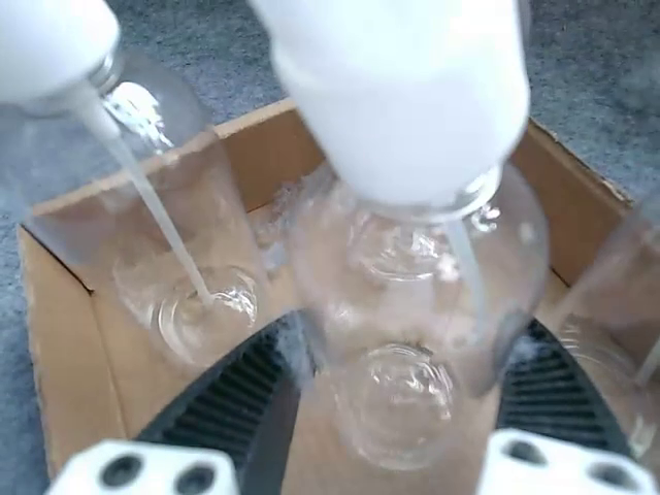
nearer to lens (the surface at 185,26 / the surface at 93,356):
The surface at 93,356
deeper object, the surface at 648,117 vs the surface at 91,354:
The surface at 648,117
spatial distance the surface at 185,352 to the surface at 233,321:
0.019 metres
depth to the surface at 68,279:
0.156 metres
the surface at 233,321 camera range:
0.165 metres
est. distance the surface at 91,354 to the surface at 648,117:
0.248 metres
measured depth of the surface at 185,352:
0.161 metres
